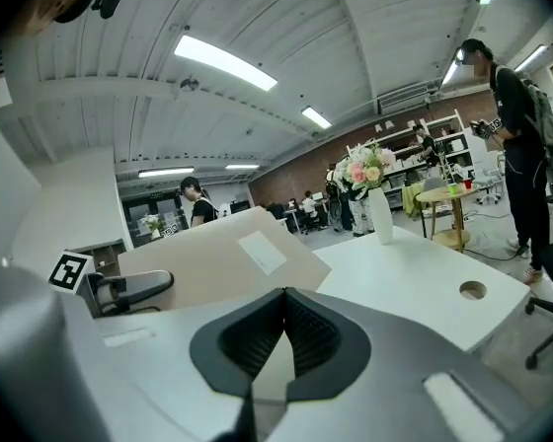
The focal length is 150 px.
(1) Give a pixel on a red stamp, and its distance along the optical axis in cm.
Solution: I can't answer that: there isn't a red stamp in the photo.
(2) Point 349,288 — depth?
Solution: Approx. 34.3 centimetres
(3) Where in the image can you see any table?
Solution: 415,276
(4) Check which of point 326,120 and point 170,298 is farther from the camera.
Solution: Point 326,120
